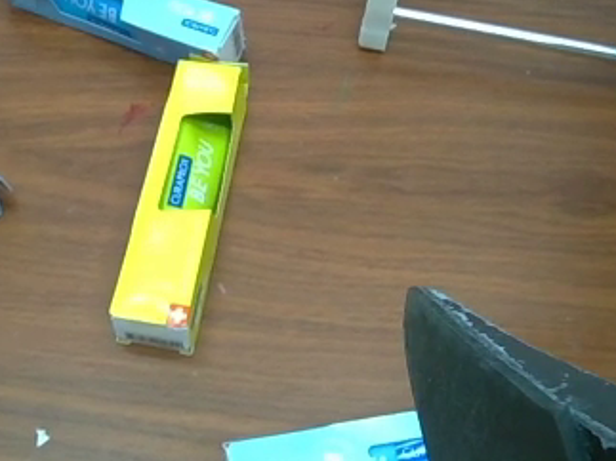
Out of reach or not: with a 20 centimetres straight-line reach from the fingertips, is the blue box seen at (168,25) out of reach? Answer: yes
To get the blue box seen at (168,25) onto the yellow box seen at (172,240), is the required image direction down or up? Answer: down
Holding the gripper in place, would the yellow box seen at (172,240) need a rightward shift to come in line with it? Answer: yes
